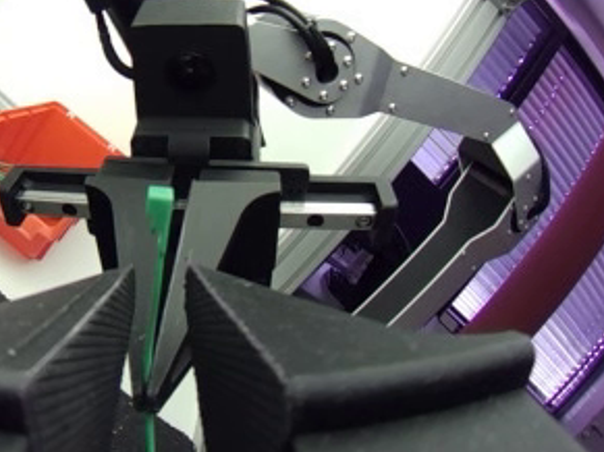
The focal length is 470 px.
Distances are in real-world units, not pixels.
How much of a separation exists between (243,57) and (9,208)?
0.379 feet

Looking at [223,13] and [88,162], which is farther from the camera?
[88,162]

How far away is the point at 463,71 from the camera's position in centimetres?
74.5

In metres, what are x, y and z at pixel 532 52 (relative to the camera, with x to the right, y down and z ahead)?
(1.463, -0.931, 2.482)

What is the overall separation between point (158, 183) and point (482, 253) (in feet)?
1.141

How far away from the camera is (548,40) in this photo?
7.861 ft

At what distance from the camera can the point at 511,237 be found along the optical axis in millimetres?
426

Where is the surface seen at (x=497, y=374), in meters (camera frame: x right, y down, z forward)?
(0.023, 0.017, 0.049)

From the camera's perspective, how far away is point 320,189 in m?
0.191

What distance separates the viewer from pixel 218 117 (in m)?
0.181

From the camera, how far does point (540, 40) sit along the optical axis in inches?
96.72

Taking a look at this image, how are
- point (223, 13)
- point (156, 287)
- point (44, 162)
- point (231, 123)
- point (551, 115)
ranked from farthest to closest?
point (551, 115)
point (44, 162)
point (231, 123)
point (223, 13)
point (156, 287)

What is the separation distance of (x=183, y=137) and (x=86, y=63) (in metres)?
0.661

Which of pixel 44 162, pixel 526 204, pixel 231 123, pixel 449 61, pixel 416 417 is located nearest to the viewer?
pixel 416 417

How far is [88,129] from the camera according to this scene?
625mm

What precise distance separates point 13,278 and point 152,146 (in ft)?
1.235

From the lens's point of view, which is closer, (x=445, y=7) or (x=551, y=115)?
(x=445, y=7)

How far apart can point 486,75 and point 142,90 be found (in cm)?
277.2

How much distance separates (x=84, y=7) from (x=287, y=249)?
54.3 cm

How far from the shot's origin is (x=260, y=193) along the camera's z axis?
15.6cm

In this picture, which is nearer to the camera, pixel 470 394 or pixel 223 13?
pixel 470 394

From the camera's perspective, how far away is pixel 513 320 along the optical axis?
213.0 cm

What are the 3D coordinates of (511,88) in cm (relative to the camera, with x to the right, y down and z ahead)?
(129.1, -73.0, 252.9)
